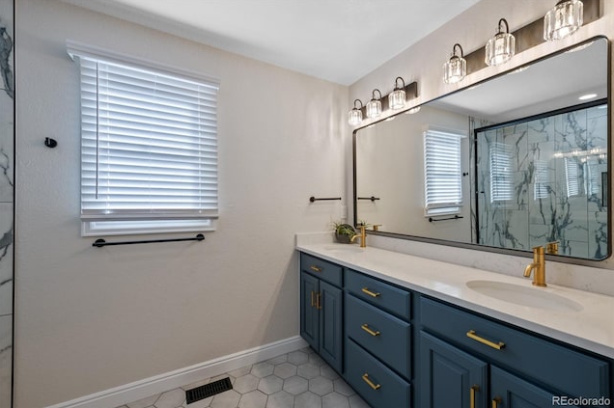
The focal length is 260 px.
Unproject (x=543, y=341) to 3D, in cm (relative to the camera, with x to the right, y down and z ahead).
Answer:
(73, 42, 81)

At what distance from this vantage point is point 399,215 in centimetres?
205

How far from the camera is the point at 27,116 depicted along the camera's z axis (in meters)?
1.42

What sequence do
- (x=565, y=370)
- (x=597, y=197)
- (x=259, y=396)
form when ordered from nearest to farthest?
1. (x=565, y=370)
2. (x=597, y=197)
3. (x=259, y=396)

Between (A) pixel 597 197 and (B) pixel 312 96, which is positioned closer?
(A) pixel 597 197

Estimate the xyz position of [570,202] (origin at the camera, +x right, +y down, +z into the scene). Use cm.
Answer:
(118, -1, 119)

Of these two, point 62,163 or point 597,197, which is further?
point 62,163

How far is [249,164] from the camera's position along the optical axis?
6.69 feet

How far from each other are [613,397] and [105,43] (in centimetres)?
268

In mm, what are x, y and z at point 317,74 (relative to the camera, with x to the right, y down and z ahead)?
(89, -1134, 2307)

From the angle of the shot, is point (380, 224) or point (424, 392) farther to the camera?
point (380, 224)

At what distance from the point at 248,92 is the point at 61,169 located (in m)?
1.28

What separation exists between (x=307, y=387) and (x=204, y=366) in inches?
29.2

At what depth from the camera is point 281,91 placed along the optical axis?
2183 mm

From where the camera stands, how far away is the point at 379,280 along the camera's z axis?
1430 millimetres

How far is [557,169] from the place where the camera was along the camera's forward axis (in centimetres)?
123

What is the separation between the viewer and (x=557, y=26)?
1113mm

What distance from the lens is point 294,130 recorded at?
224cm

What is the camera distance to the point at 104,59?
5.04 feet

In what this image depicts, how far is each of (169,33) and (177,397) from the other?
240 centimetres

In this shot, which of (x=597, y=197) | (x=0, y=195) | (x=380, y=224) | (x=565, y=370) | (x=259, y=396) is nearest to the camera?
(x=565, y=370)

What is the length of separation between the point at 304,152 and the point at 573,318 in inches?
73.7

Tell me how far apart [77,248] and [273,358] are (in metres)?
1.56
